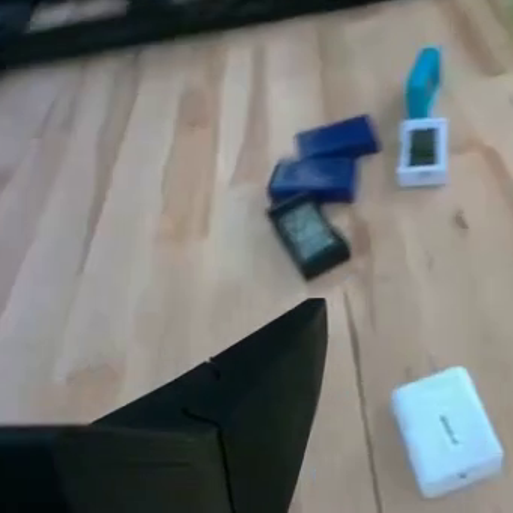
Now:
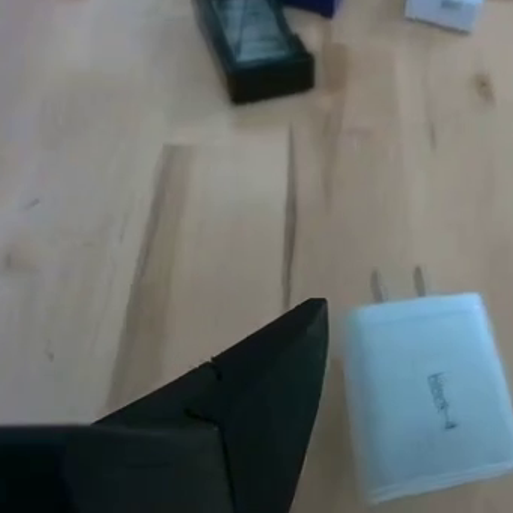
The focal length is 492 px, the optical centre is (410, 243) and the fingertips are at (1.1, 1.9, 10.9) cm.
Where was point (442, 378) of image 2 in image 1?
[448, 417]
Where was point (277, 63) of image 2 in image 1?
[328, 249]
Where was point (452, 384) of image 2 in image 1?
[454, 420]
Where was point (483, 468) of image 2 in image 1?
[478, 462]
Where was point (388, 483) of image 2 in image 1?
[427, 479]
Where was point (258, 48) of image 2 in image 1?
[314, 242]
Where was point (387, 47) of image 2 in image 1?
[392, 212]
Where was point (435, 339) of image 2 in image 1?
[441, 396]
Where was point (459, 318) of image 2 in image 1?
[454, 381]
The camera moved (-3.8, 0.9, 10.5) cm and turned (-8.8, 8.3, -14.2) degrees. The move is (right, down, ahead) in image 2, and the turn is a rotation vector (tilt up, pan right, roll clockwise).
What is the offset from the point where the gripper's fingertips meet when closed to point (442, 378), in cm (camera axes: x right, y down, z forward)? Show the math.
In image 1: (448, 417)
Lens distortion: small
Without the rotation = (448, 417) rotated by (8.8, -8.3, 14.2) degrees = (344, 332)
Shift in x = 344 - 442 = -98 px
Pixels from centre = 344 - 410 = -66 px
Depth = (focal length * move right - pixels from centre * move ahead) / shift = (492 * (-3.8) - (-66) * 10.5) / (-98) = (-1869.6 - (-693)) / (-98) = -1176.6 / (-98) = 12.0 cm
Right of the camera = (x - centre x) * depth / focal length = (442 - 410) * 12.0 / 492 = 0.8 cm
Down from the camera = (y - centre y) * depth / focal length = (378 - 243) * 12.0 / 492 = 3.3 cm
Offset = (right, down, depth) - fingertips = (0.8, 3.3, 12.0) - (1.1, 1.9, 10.9) = (-0.3, 1.4, 1.1) cm
If I closed now, would that point be between the fingertips? maybe
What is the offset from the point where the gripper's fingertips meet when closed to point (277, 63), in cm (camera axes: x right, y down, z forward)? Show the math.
In image 1: (328, 249)
Lens distortion: small
Without the rotation = (328, 249) rotated by (8.8, -8.3, 14.2) degrees = (262, 142)
Shift in y = 142 - 63 = 79 px
Pixels from centre = 142 - 243 = -101 px
Depth = (focal length * move down - pixels from centre * move ahead) / shift = (492 * 0.9 - (-101) * 10.5) / 79 = (442.8 - (-1060.5)) / 79 = 1503.3 / 79 = 19.0 cm
Right of the camera = (x - centre x) * depth / focal length = (277 - 410) * 19.0 / 492 = -5.1 cm
Down from the camera = (y - centre y) * depth / focal length = (63 - 243) * 19.0 / 492 = -7.0 cm
Offset = (right, down, depth) - fingertips = (-5.1, -7.0, 19.0) - (1.1, 1.9, 10.9) = (-6.2, -8.9, 8.1) cm
If I closed now, would that point be between the fingertips? no
